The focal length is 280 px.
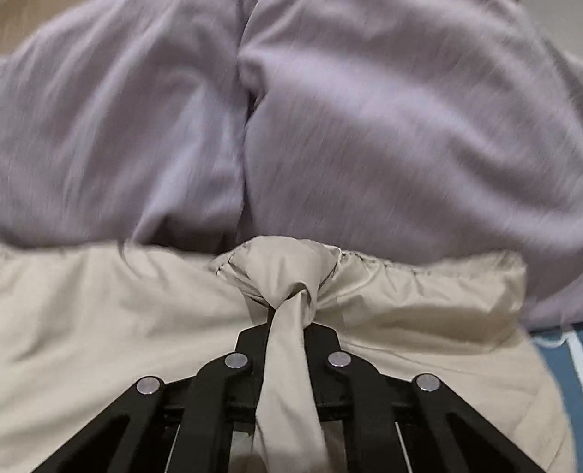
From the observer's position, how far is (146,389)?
6.4 centimetres

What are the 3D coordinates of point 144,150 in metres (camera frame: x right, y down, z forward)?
(-0.126, -0.073, 0.213)

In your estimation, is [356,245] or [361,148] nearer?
[361,148]

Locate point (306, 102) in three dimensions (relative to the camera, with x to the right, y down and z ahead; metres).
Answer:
(0.010, -0.092, 0.180)

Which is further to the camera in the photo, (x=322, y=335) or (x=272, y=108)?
(x=272, y=108)

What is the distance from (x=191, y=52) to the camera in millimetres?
190

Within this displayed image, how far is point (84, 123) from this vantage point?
0.643ft

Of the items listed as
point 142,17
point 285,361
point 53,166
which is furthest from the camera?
point 53,166

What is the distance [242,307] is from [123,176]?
0.574 ft

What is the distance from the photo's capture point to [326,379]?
77 mm

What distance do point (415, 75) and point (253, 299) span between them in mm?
182

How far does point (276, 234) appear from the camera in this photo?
24.6cm

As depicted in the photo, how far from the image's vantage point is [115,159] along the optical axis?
0.688 ft

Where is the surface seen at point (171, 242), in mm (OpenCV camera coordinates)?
(-111, 6, 247)

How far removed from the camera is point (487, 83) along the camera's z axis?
144 mm

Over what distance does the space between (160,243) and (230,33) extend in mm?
198

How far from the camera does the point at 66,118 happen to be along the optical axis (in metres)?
0.19

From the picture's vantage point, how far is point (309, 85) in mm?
178

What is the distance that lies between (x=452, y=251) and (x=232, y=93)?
220 mm

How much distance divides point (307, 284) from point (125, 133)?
20.7cm

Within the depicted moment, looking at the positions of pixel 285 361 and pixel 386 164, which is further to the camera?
pixel 386 164

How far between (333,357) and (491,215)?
16.7 cm

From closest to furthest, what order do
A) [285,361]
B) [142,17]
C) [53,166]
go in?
[285,361], [142,17], [53,166]
